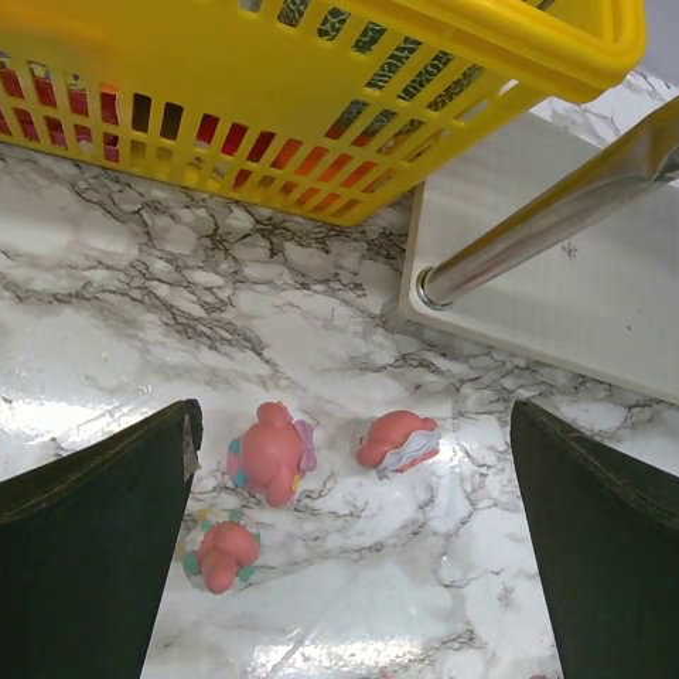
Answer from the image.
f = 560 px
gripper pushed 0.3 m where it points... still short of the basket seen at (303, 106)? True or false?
False.
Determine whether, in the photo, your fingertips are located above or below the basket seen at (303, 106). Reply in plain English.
The fingertips appear below the basket seen at (303, 106) in the photo.
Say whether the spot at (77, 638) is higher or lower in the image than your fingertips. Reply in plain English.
The spot at (77, 638) is lower in the image.
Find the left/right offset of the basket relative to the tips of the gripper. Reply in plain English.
Just about 0.029 m to the left.
